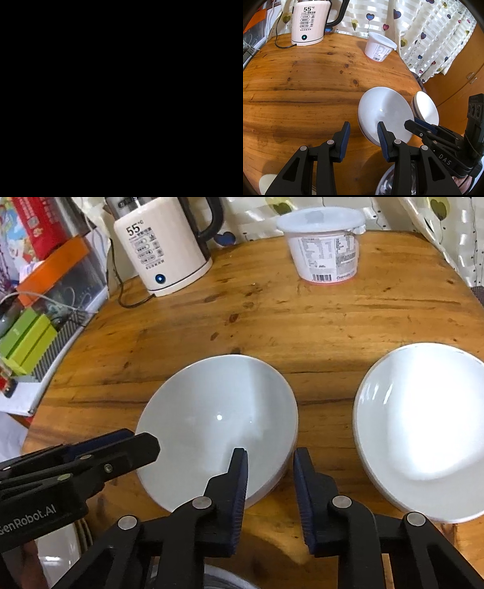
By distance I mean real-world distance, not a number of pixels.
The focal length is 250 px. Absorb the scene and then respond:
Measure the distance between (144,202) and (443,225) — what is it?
1.992 ft

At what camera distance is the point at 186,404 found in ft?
0.60

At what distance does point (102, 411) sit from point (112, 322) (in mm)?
250

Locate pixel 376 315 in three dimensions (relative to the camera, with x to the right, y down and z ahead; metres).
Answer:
(0.148, -0.087, 0.233)

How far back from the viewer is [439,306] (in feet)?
0.69

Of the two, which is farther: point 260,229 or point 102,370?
point 260,229

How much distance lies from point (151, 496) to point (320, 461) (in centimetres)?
12.0

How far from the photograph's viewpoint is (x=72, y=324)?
530 millimetres

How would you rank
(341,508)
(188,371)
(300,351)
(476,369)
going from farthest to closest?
1. (300,351)
2. (188,371)
3. (476,369)
4. (341,508)

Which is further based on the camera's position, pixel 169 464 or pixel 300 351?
pixel 300 351

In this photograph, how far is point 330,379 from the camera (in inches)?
8.17

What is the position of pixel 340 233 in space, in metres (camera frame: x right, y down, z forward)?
(0.107, -0.183, 0.220)

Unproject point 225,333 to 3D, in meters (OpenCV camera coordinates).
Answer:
(-0.020, -0.072, 0.291)

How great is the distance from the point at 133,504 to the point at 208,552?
171 millimetres

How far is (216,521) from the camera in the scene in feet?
0.24

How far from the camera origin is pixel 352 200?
14.30 inches

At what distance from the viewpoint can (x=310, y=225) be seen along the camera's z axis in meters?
0.23

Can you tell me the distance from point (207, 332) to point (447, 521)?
0.30 meters

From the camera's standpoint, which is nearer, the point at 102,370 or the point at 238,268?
the point at 102,370

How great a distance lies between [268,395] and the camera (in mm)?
155

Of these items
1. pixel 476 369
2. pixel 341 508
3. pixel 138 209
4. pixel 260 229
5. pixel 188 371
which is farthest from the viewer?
pixel 260 229

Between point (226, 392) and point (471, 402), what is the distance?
0.571 feet

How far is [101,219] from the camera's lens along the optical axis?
1.299 feet
